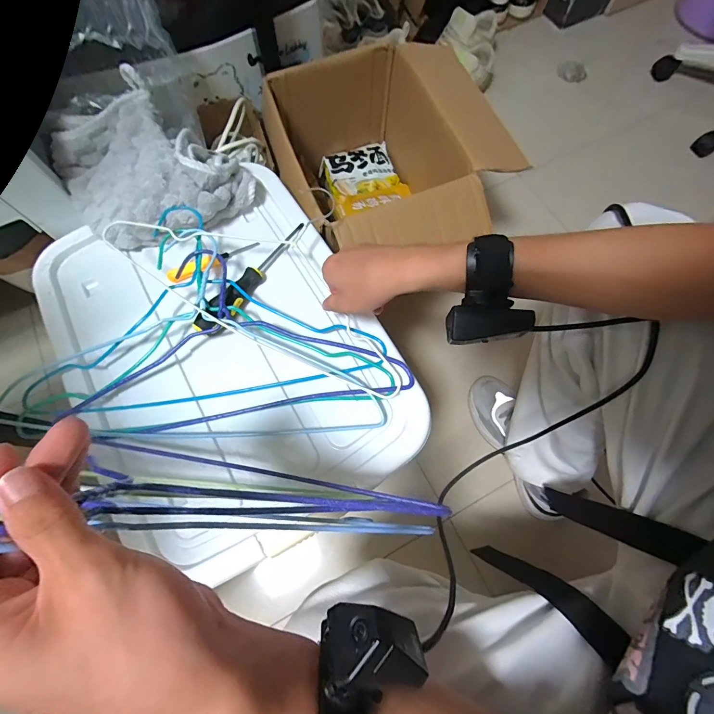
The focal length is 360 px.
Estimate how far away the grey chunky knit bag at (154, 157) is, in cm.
48.5
